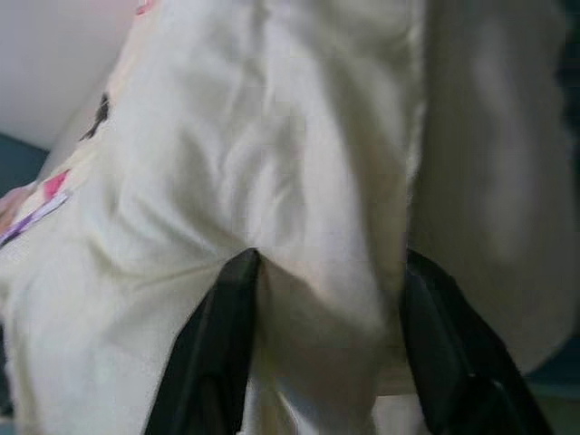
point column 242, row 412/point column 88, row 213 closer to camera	Point column 242, row 412
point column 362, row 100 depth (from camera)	10.1 cm
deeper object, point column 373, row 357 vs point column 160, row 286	Point column 160, row 286
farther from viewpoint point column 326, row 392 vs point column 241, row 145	Point column 241, row 145
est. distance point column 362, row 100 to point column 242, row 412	8.3 cm
